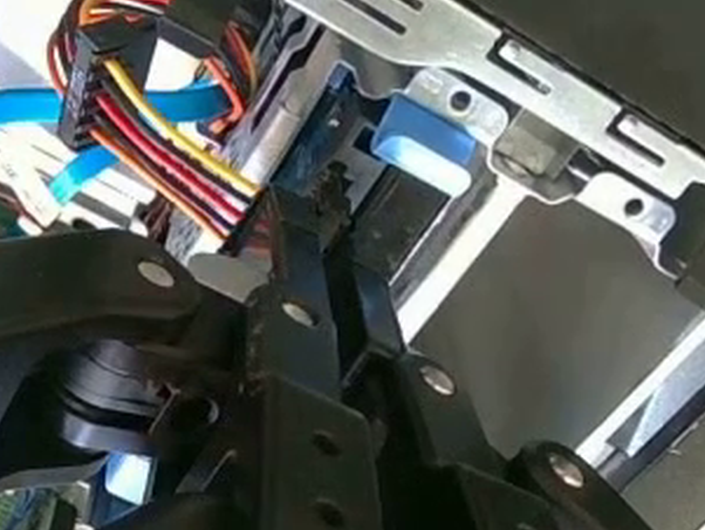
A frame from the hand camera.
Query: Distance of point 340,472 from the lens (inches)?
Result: 4 inches from the camera.
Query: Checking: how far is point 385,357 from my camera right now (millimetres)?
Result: Close to 134 millimetres.
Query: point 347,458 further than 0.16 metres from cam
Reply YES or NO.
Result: NO
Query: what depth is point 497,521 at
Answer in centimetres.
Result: Looks like 10 centimetres.
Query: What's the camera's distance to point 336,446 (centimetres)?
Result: Estimated at 9 centimetres.
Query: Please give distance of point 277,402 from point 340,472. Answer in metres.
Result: Straight line: 0.01 metres.
